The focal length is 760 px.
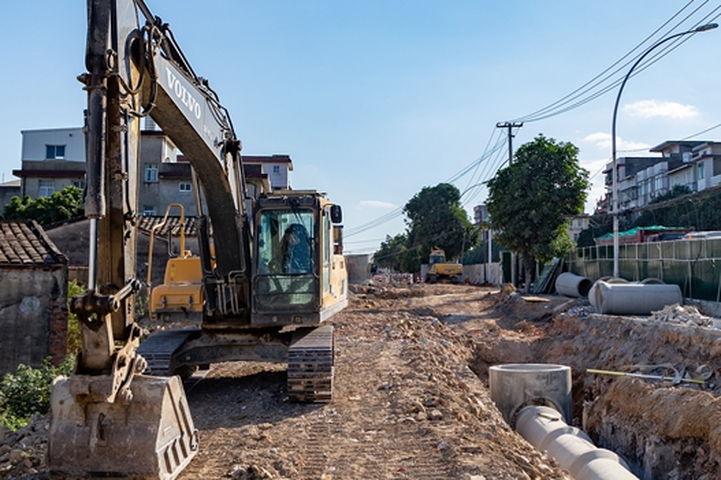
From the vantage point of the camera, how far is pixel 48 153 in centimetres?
4813

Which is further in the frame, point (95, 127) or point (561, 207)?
point (561, 207)

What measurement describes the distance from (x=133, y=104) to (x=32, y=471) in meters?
3.44

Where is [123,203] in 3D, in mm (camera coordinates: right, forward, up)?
(-1992, 6641, 312)

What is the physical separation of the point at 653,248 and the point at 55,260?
19.1 m

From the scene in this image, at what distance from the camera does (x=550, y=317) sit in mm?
24997

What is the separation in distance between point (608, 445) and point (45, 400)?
36.2 feet

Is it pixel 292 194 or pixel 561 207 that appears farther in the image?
pixel 561 207

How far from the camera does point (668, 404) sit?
11.8 m

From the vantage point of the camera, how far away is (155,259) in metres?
29.3

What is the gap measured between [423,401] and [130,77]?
5548mm

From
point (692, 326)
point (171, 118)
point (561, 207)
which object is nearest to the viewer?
point (171, 118)

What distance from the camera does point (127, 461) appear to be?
6.65 meters

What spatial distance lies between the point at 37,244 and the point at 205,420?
12.2 metres

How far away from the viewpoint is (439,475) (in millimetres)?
7004

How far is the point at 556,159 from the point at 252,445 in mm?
27726

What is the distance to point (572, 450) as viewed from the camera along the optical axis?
31.9ft

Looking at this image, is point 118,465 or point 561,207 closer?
point 118,465

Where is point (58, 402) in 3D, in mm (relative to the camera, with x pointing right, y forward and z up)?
(-2555, 6717, -1385)

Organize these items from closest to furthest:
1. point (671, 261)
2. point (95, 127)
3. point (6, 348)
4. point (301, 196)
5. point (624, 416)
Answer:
point (95, 127), point (301, 196), point (624, 416), point (6, 348), point (671, 261)

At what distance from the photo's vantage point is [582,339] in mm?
19464

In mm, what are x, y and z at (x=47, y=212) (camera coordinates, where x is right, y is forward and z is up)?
(-13752, 34936, 1205)

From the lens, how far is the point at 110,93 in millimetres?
6648
